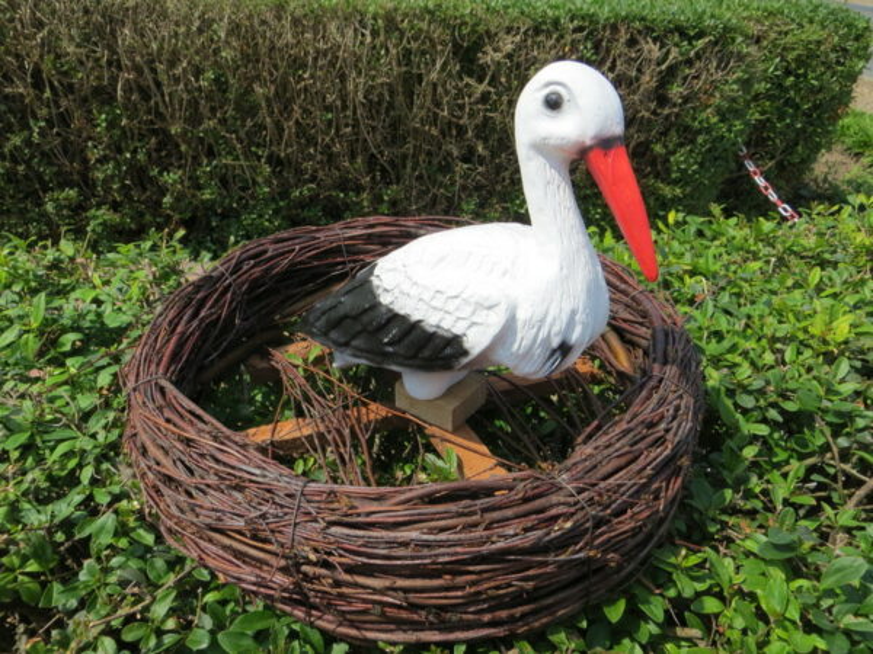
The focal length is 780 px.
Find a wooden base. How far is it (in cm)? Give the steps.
Pixel: (424, 412)
Opposite edges: (243, 432), (622, 362)
Apparent span = √((622 − 243)² + (432 − 362)²) = 385 px
Real span ≈ 50.8 cm
Depth = focal length × real span / apparent span = 780 × 50.8 / 385 = 102.9 cm
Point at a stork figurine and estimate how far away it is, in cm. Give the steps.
Pixel: (504, 262)
Opposite edges: (393, 369), (623, 114)
Apparent span = √((623 − 393)² + (369 − 114)²) = 343 px
Real span ≈ 39.4 cm
Depth = focal length × real span / apparent span = 780 × 39.4 / 343 = 89.6 cm
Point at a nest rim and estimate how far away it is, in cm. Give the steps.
Pixel: (411, 522)
Opposite edges: (131, 422), (668, 522)
Apparent span = √((668 − 131)² + (522 − 422)²) = 546 px
Real span ≈ 56.9 cm
Depth = focal length × real span / apparent span = 780 × 56.9 / 546 = 81.3 cm
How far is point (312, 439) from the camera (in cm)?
106.1
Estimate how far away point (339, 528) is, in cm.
77.1
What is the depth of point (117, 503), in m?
0.95
